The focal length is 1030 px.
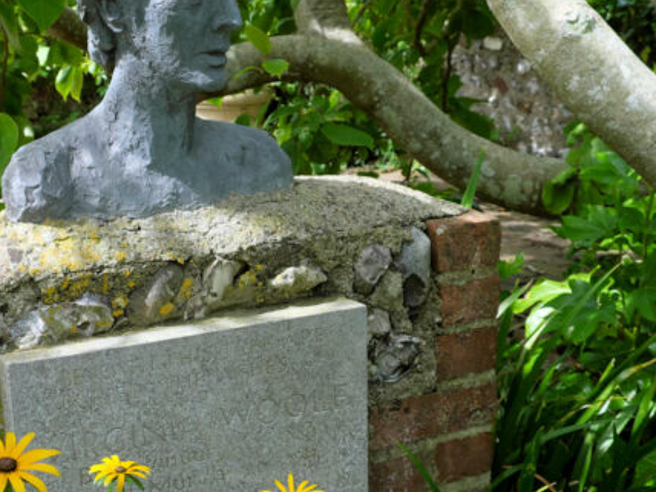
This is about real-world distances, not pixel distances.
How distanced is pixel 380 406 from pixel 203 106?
163 inches

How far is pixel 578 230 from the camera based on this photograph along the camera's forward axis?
8.43 ft

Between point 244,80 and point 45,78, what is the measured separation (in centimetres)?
594

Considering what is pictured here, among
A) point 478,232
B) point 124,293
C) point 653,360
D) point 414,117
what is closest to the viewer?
point 124,293

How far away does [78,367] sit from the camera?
1.54m

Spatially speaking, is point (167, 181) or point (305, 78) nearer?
point (167, 181)

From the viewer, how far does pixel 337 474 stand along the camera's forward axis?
5.99ft

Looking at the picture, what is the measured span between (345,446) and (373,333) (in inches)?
8.2

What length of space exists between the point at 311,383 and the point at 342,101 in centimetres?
194

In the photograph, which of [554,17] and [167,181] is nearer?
[167,181]

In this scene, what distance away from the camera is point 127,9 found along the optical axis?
165 cm

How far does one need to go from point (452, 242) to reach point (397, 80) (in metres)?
1.34

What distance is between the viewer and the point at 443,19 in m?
4.21

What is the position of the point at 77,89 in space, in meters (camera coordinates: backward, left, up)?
(-3.44, 0.85, 0.53)

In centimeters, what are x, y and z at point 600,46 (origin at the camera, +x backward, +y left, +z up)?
(-210, -54, 40)

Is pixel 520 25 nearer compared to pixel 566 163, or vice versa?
pixel 520 25

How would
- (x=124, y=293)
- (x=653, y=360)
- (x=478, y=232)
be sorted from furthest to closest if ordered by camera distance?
1. (x=653, y=360)
2. (x=478, y=232)
3. (x=124, y=293)

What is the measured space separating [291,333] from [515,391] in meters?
0.73

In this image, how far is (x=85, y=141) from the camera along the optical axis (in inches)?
67.8

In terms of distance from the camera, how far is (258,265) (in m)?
1.76

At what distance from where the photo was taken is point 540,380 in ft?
8.52

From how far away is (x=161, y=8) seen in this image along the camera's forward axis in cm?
163

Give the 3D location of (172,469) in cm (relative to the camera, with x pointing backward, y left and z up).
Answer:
(-166, 25, -37)
